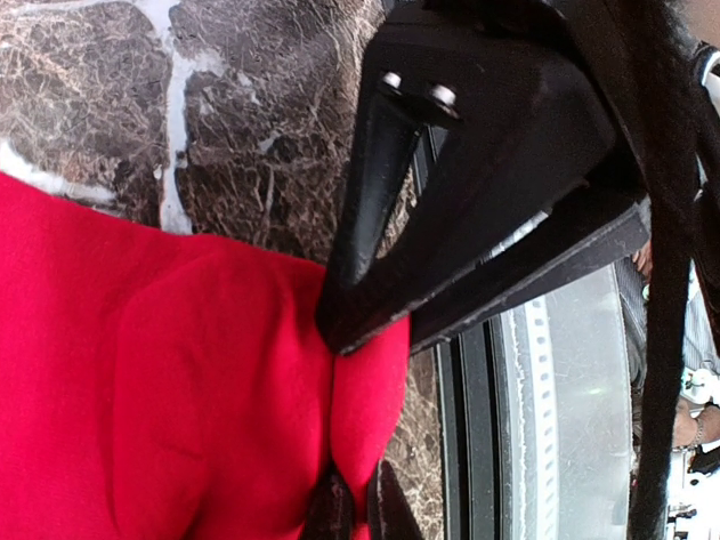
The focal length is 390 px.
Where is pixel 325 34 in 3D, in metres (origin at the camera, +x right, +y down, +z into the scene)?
(-0.013, -0.096, 0.140)

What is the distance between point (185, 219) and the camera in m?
0.084

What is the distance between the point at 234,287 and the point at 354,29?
0.137 m

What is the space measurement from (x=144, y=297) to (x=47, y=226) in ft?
0.081

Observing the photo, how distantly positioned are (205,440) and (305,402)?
0.027 meters

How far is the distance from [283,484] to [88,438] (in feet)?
0.144

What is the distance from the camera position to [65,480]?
0.049 m

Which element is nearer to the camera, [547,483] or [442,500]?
[442,500]

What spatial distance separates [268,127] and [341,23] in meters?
0.082

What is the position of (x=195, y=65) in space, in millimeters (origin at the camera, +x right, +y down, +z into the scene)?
(-46, -58, 94)

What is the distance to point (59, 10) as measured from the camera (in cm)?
6.5

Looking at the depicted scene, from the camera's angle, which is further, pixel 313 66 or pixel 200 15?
pixel 313 66

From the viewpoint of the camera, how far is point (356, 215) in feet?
0.296

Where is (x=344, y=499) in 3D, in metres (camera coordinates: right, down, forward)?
(-0.003, 0.047, 0.071)

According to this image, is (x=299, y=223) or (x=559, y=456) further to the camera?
(x=559, y=456)

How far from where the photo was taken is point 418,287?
0.075 metres

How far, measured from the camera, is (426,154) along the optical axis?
171mm

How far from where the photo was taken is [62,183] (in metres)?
0.064

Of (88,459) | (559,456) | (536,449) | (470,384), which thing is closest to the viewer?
(88,459)

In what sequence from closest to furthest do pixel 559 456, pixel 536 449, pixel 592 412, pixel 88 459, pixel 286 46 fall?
pixel 88 459 < pixel 286 46 < pixel 536 449 < pixel 559 456 < pixel 592 412

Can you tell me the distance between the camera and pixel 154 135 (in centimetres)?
8.2

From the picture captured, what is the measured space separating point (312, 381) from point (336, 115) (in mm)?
90

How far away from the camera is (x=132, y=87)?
0.259ft
